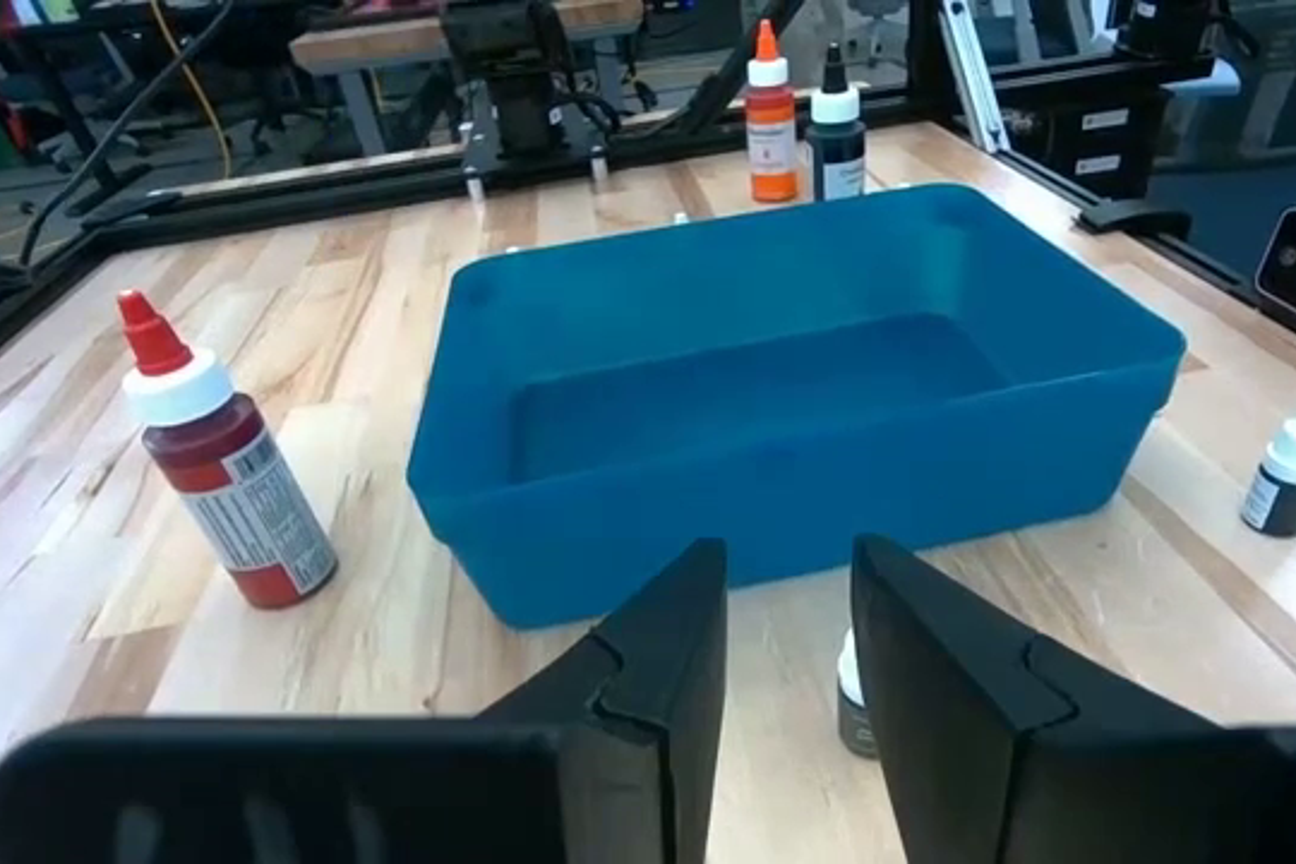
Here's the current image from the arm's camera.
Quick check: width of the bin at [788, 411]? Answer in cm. About 25.3 centimetres.
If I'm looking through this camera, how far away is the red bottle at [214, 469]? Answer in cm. 25.4 centimetres, roughly.
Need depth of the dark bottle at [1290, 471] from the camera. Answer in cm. The dark bottle at [1290, 471] sits about 25.6 centimetres away.
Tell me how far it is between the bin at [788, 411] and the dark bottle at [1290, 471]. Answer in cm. Straight line: 19.3 centimetres.
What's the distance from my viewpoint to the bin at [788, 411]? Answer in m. Somewhere near 0.364 metres.
